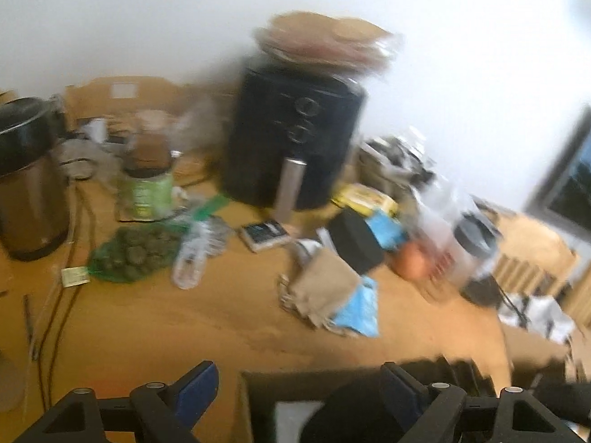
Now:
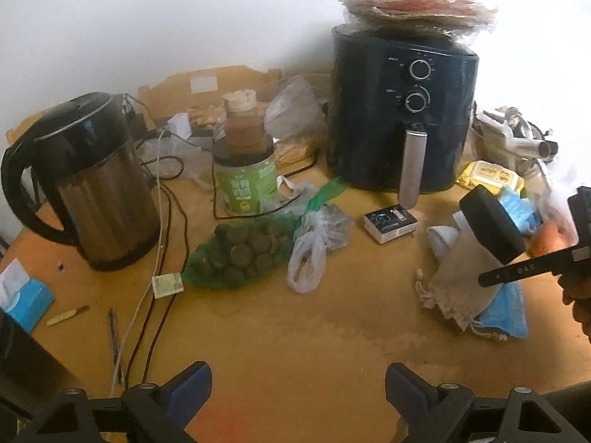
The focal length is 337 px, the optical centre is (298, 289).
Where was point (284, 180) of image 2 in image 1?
[179, 191]
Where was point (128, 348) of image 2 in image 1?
[40, 330]
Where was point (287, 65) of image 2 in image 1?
[201, 81]
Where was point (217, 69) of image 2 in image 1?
[138, 78]
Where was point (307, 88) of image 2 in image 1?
[212, 107]
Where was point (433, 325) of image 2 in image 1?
[291, 321]
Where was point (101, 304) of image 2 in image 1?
[18, 290]
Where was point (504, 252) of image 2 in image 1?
[360, 264]
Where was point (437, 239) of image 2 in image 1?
[303, 251]
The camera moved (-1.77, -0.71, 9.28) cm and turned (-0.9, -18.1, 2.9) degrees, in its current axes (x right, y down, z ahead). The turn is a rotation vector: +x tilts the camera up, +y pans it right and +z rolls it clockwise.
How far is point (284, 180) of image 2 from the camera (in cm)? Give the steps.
In image 1: (179, 191)
Lens distortion: too large to triangulate
Depth ≈ 58.2 cm
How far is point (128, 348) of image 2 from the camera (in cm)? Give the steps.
In image 1: (40, 330)
Lens distortion: too large to triangulate
Depth ≈ 38.5 cm
